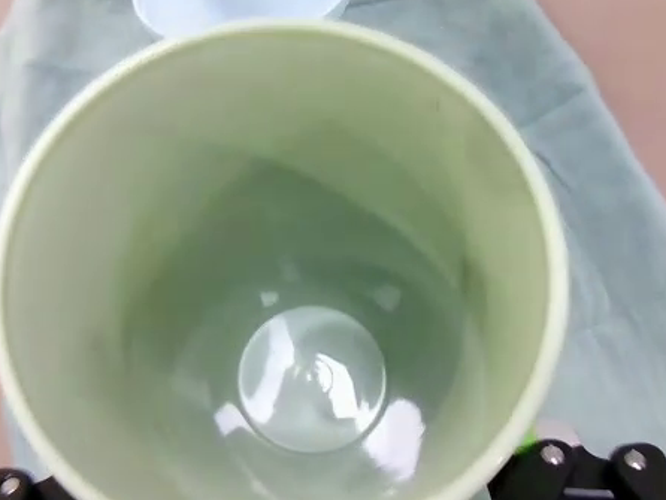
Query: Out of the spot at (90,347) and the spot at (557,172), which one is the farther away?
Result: spot at (557,172)
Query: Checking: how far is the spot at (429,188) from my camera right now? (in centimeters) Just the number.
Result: 10.8
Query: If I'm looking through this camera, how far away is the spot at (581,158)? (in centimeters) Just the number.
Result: 24.7
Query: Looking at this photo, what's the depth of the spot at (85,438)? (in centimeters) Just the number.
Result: 7.4
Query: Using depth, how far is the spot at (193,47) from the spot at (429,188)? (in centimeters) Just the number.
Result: 5.3
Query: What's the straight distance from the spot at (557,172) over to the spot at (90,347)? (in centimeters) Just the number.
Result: 22.8
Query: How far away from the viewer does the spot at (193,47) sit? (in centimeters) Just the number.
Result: 8.6
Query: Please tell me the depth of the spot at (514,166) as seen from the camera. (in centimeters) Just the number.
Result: 7.9
